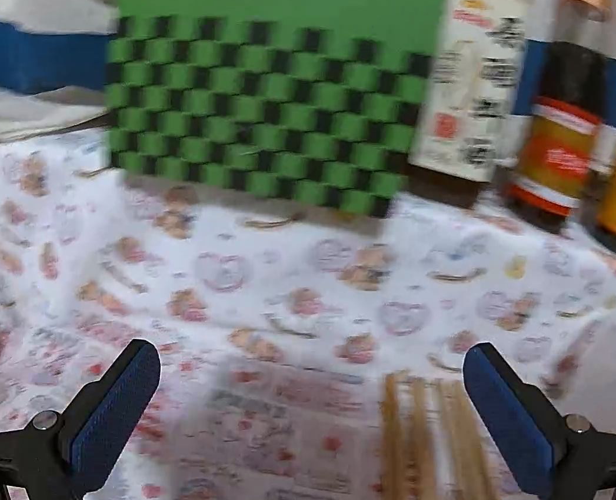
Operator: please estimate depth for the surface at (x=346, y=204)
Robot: That's 19.4 centimetres.
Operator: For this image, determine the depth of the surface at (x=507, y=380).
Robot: I'd say 8.3 centimetres.
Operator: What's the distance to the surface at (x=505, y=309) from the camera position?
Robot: Close to 24.5 centimetres.
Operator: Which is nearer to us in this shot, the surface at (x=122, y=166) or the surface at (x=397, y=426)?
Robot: Looks like the surface at (x=122, y=166).
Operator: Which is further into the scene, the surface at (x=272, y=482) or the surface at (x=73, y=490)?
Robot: The surface at (x=272, y=482) is further away.
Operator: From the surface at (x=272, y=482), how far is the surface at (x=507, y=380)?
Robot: Roughly 16.1 centimetres in a straight line.
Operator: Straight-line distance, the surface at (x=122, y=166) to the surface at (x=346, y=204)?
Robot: Approximately 13.3 centimetres.
